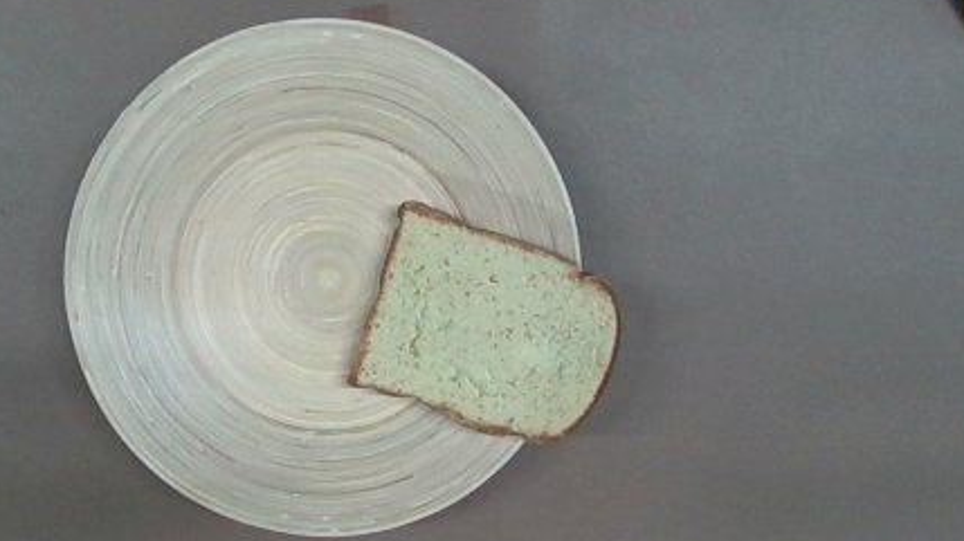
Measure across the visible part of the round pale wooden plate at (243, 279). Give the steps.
Actual size ≈ 30.8 cm
Edges: (234, 520), (389, 28)
Size in pixels = √((389 − 234)² + (520 − 28)²) = 516 px
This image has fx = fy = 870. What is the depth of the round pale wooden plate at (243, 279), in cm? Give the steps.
Distance = focal length × actual size / size in pixels = 870 × 30.8 / 516 = 51.9 cm
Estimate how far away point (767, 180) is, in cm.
53.0
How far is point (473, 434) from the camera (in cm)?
53.2
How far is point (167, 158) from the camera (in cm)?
51.0
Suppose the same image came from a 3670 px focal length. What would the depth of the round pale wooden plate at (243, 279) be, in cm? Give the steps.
Distance = focal length × actual size / size in pixels = 3670 × 30.8 / 516 = 219.1 cm
